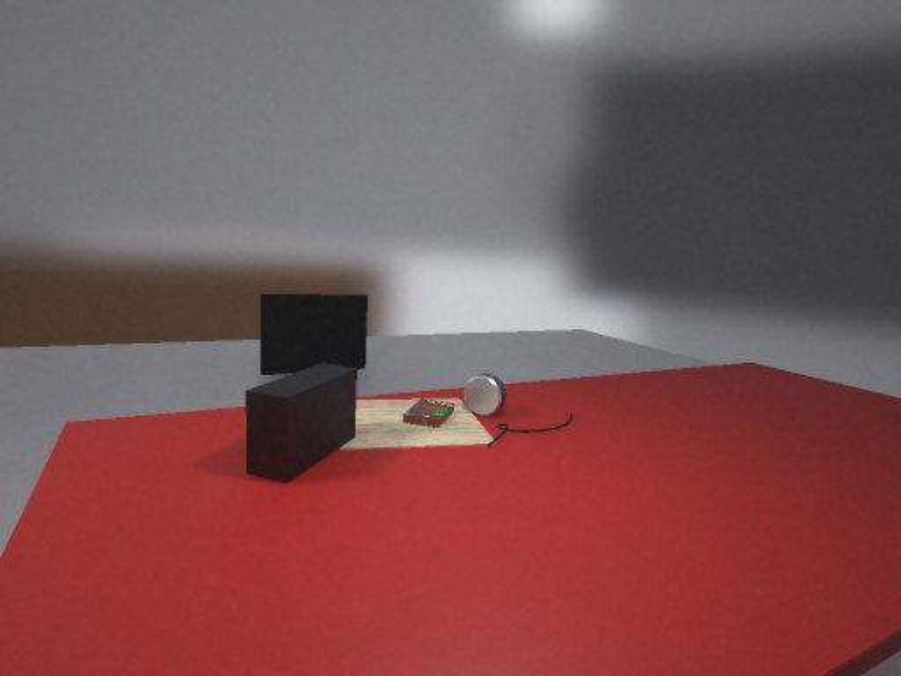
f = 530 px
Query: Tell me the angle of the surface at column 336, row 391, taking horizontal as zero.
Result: 90 deg.
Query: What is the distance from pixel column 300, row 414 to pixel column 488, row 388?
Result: 429 millimetres.
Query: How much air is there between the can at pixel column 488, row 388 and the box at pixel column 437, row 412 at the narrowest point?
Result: 23 millimetres.
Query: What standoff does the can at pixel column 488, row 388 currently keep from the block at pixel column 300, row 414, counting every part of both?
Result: 263 millimetres.
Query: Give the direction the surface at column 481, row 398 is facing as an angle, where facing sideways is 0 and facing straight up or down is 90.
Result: 0 deg.
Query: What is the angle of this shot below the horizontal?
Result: 10 deg.
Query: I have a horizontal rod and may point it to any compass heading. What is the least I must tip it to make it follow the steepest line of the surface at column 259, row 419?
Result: 90 deg.
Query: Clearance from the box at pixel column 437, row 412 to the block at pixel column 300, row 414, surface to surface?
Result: 118 millimetres.
